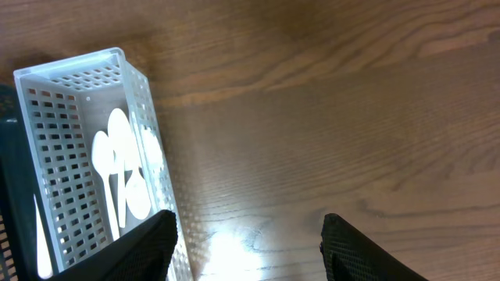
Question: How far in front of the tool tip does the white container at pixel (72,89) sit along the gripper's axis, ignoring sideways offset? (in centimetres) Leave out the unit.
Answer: 26.4

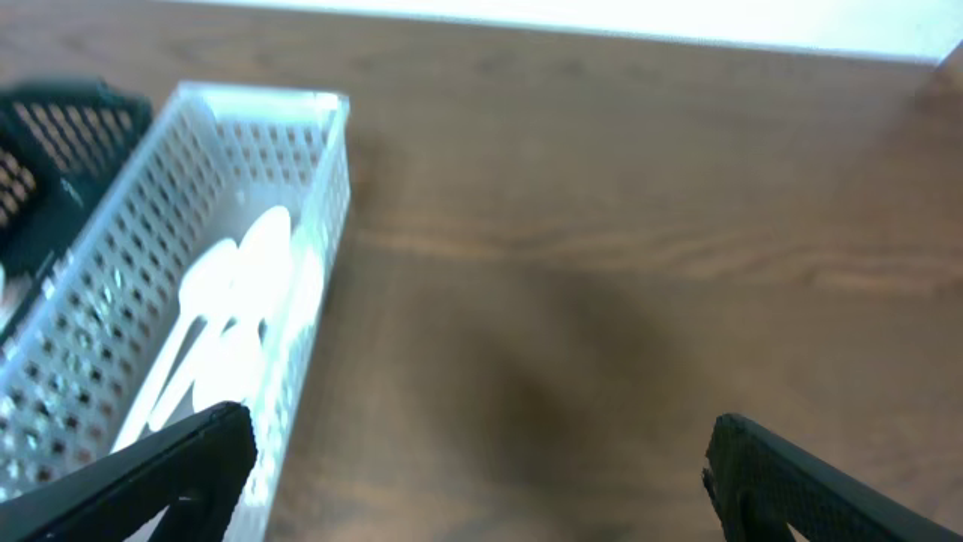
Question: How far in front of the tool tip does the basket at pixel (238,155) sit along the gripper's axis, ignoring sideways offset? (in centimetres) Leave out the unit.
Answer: 31.3

